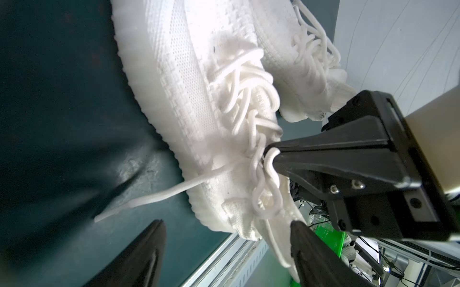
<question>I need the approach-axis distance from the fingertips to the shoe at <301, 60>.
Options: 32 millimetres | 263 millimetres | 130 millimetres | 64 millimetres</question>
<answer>130 millimetres</answer>
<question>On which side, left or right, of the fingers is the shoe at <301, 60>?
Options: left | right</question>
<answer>right</answer>
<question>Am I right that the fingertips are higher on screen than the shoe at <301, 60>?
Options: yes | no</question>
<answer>no</answer>
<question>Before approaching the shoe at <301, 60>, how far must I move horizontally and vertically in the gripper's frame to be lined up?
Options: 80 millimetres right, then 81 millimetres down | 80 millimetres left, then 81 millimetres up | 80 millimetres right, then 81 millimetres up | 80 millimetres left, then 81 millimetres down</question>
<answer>80 millimetres right, then 81 millimetres up</answer>
